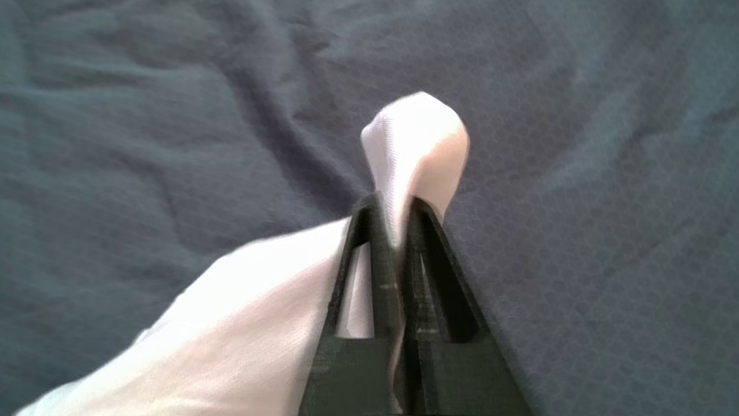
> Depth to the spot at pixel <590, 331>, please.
0.206 m
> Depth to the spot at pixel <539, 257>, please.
0.223 m
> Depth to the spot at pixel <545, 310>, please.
0.211 m
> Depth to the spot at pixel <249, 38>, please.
0.288 m
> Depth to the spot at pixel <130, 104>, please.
0.265 m
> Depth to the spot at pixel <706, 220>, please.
0.224 m
